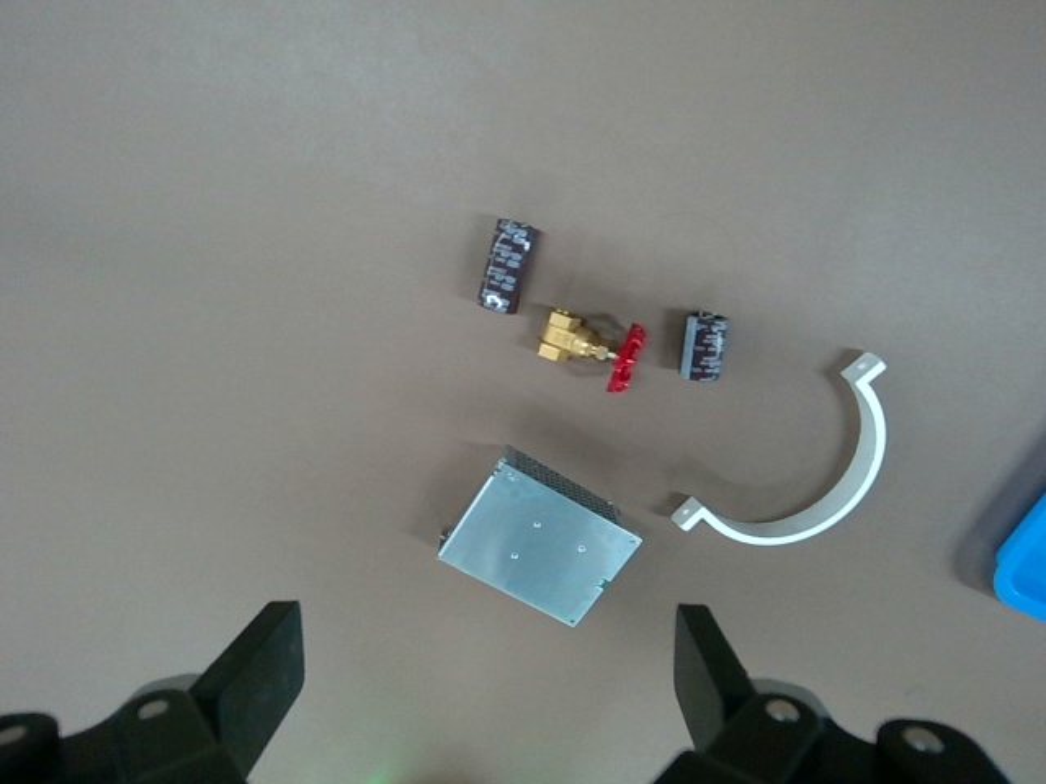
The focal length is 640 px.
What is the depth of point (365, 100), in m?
0.421
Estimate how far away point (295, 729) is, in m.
0.595
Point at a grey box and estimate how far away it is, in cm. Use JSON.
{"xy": [540, 539], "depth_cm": 49.2}
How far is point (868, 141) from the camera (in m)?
0.439
